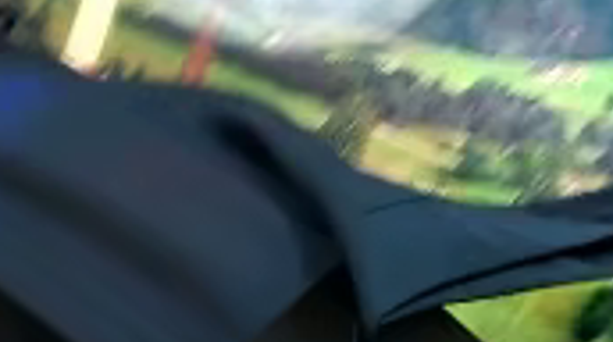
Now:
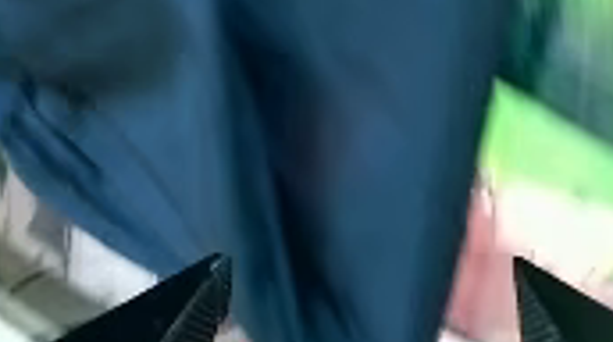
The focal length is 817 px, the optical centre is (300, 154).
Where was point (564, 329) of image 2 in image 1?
on the gripper
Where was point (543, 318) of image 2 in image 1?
on the gripper
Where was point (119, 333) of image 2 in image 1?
on the gripper
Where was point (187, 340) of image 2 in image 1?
on the gripper
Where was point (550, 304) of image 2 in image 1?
on the gripper
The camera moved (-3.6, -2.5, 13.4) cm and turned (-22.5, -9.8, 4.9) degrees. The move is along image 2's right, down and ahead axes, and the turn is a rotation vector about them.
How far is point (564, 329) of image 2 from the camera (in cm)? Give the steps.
In image 1: it moves with the camera, so can't triangulate
Depth ≈ 13.2 cm
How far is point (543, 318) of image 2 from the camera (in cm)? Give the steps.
In image 1: it moves with the camera, so can't triangulate
Depth ≈ 14.3 cm
